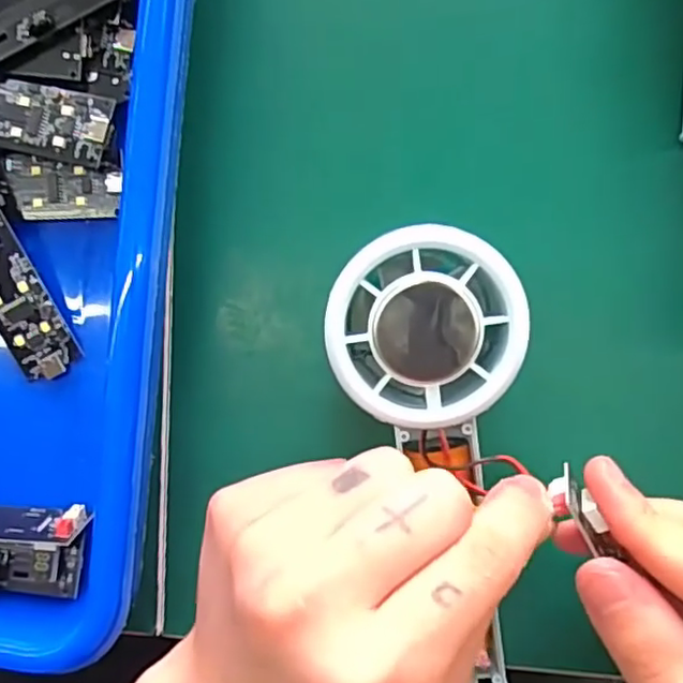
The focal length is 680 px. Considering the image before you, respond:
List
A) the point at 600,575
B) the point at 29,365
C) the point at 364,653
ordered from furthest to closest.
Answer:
the point at 29,365 > the point at 600,575 > the point at 364,653

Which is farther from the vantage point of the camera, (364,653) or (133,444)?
(133,444)

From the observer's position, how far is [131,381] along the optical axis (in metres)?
0.220

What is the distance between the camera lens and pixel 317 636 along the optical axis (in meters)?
0.150

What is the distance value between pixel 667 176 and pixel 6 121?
23.1 centimetres

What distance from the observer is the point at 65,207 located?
24.4 centimetres

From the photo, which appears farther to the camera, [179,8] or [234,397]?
[234,397]

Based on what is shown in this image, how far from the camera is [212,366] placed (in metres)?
0.262

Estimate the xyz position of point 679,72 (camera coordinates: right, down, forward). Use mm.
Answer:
(114, -91, 249)

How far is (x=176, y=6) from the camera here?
22.7 centimetres

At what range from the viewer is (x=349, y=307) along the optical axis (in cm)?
20.0

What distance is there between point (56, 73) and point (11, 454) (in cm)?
13.8

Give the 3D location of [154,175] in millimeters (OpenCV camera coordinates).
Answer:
(-61, -54, 222)

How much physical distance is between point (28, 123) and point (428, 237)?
142 millimetres

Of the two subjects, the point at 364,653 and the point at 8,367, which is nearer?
the point at 364,653

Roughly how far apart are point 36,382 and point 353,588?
153 mm

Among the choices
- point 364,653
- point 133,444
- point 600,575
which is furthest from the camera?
point 133,444

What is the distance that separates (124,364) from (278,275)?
0.073m

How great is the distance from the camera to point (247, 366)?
262mm

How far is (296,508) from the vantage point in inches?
7.06

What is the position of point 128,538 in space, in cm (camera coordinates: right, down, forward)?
(-7.2, 6.6, 22.1)

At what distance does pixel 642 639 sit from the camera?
183 mm

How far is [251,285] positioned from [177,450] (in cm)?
7.1
